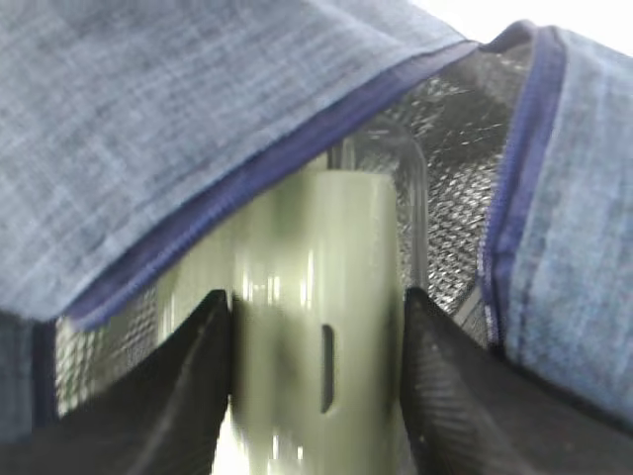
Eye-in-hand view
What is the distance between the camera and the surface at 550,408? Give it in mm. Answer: 70 millimetres
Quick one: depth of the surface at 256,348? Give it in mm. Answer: 95 millimetres
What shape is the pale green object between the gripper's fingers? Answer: Roughly cylindrical
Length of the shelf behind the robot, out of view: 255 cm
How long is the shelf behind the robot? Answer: The shelf behind the robot is 255 cm long.
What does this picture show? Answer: Two dark gripper fingers are on either side of a shiny pale green object, inside an opening edged with blue fabric and dark blue trim, with a silvery textured surface behind.
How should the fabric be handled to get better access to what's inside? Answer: Gently pull its edges apart
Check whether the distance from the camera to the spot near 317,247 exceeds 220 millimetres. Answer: No
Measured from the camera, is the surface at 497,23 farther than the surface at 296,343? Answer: Yes
